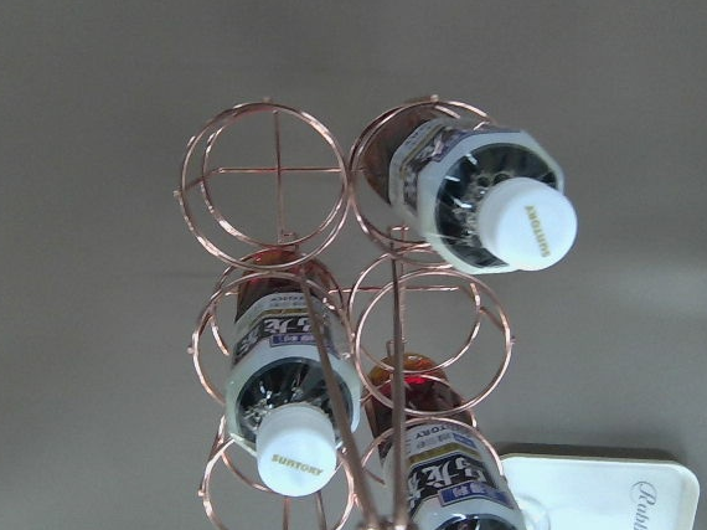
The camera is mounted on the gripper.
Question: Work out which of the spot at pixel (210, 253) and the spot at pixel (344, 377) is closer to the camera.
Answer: spot at pixel (344, 377)

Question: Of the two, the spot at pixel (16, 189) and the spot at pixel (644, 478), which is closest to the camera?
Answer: spot at pixel (16, 189)

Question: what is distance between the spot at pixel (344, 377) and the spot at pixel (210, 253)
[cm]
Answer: 30.2

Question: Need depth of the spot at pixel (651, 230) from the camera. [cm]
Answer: 56.1

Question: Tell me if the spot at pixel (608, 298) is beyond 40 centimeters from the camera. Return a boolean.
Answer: true

